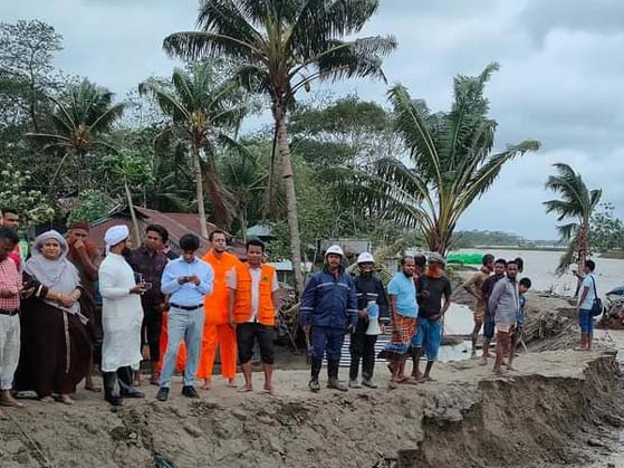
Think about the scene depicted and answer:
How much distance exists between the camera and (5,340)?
211 inches

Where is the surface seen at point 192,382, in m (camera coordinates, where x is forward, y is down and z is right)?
(6.45, 1.45, -1.16)

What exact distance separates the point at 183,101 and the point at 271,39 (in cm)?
669

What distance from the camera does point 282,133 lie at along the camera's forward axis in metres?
14.9

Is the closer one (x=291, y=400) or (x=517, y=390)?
(x=291, y=400)

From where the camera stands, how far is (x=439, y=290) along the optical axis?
8.42 m

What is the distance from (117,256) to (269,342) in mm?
1794

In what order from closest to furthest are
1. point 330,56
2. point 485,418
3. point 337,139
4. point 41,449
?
point 41,449, point 485,418, point 330,56, point 337,139

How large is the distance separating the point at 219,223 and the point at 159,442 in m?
17.9

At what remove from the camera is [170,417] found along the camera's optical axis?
6.01 metres

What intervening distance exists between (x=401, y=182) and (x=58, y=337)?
37.2 feet

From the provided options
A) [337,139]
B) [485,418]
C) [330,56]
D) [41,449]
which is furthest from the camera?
[337,139]

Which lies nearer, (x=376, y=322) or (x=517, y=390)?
(x=376, y=322)

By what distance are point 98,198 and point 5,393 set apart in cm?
1503

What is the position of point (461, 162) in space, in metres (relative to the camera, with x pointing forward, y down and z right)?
(15.77, -1.75, 3.66)

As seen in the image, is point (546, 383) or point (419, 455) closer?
point (419, 455)

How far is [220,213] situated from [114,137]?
5114 millimetres

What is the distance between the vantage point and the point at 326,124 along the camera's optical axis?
113ft

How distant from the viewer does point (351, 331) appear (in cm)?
739

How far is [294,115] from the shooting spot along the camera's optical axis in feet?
114

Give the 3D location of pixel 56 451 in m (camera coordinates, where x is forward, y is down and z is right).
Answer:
(5.25, 1.71, -1.99)

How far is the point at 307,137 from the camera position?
113 feet

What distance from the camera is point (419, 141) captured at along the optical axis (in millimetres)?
15997
